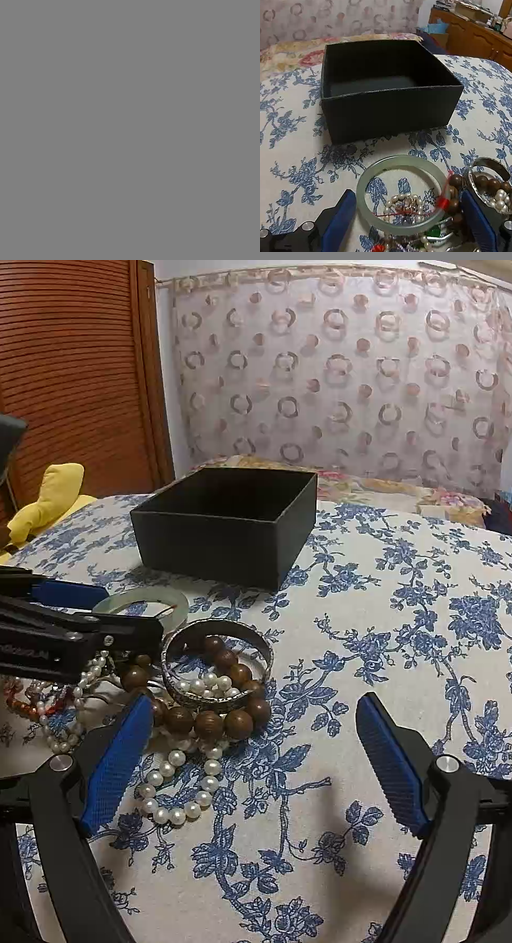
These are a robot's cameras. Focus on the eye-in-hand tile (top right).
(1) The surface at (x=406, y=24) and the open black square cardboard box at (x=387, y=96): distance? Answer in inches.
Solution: 84.6 inches
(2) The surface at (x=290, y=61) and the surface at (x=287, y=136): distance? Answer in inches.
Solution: 38.9 inches
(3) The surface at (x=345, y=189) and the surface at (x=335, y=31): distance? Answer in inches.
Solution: 80.3 inches
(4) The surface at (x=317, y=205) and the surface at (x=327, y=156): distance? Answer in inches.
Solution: 1.9 inches
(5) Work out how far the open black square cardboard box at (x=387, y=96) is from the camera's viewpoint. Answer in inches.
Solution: 5.3 inches
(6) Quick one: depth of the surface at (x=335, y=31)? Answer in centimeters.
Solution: 171.2 centimeters
